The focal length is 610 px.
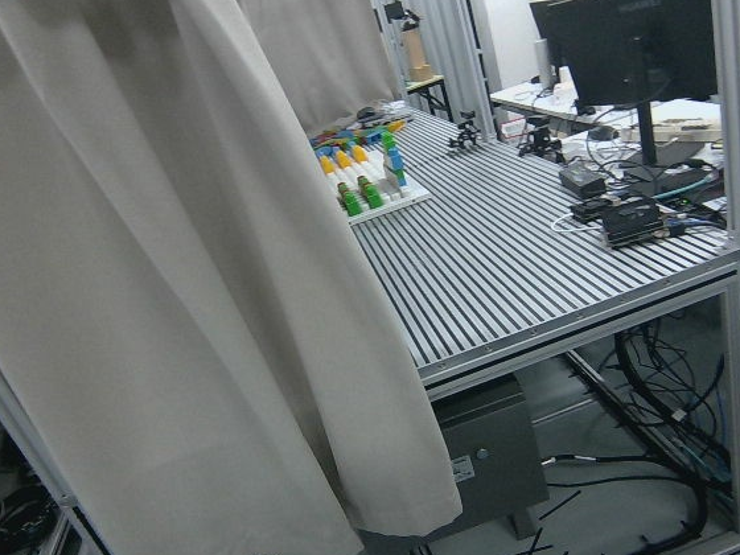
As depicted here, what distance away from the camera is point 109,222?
826 millimetres

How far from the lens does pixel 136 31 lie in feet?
2.478

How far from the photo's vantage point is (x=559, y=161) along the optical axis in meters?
1.715

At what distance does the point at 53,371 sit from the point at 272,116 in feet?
1.522

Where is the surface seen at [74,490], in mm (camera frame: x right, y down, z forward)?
(-422, 306, 883)

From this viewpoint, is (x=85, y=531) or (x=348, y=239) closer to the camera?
(x=348, y=239)

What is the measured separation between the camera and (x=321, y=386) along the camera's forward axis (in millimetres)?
880

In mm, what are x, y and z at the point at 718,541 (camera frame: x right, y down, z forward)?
(748, 566, 1279)

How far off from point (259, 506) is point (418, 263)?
601mm

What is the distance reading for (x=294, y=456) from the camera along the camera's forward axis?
0.897 meters

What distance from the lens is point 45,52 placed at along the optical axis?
0.679 m

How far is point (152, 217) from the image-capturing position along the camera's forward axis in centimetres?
75.5

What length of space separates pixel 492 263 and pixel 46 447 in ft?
2.718

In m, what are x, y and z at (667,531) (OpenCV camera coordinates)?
(0.666, 0.569, 1.338)

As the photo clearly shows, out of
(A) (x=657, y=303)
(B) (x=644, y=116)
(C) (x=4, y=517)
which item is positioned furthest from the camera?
(C) (x=4, y=517)

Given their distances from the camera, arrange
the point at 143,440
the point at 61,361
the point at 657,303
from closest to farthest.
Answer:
the point at 61,361, the point at 143,440, the point at 657,303

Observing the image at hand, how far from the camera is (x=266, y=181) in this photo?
30.64 inches

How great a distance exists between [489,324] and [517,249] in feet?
0.935

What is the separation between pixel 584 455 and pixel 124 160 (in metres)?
1.391

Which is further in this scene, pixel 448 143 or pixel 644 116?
pixel 448 143

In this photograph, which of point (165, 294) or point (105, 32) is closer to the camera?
point (105, 32)

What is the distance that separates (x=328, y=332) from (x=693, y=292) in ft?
2.021

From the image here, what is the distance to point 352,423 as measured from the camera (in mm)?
899
